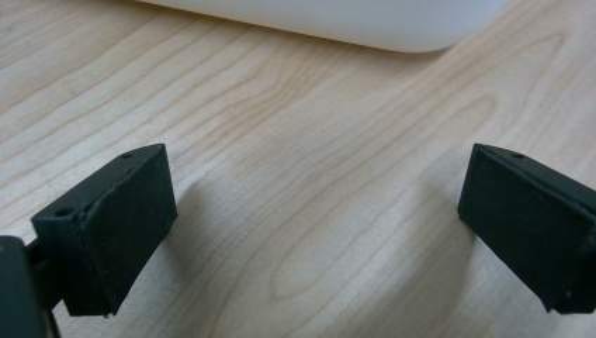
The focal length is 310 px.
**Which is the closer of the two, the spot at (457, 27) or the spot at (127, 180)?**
spot at (127, 180)

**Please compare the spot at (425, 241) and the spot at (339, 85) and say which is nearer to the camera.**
spot at (425, 241)

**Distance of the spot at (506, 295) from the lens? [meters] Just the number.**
0.094

